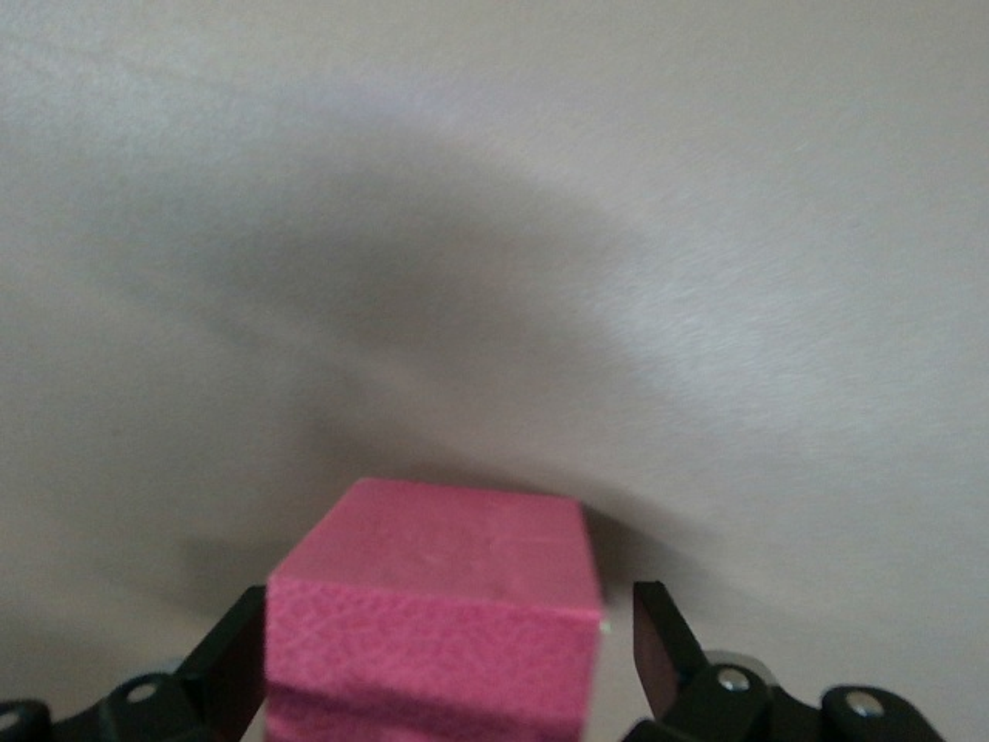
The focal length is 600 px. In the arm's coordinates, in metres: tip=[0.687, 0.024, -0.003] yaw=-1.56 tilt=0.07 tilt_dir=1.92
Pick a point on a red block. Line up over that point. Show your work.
Red block: at (441, 620)
Spot straight below the gripper: (458, 591)
Offset right in the image ~ 0.004 m
Offset up in the image ~ 0.025 m (measured parallel to the ground, though from here the point appears below the landing spot)
Image right, in the arm's axes = (cos(yaw), sin(yaw)) = (cos(-1.56), sin(-1.56)) = (0.011, -1.000)
Image up, in the arm's axes = (-sin(yaw), cos(yaw)) = (1.000, 0.011)
Move = offset right * image right + offset up * image up = 0.004 * (0.011, -1.000) + 0.025 * (1.000, 0.011) = (0.025, -0.004) m
New position = tip + move = (0.687, 0.024) + (0.025, -0.004) = (0.712, 0.020) m
Distance to move = sqrt(0.025**2 + (-0.004)**2) = 0.025 m
Already lined up (within 0.02 m)? 0.025 >= 0.02, so no
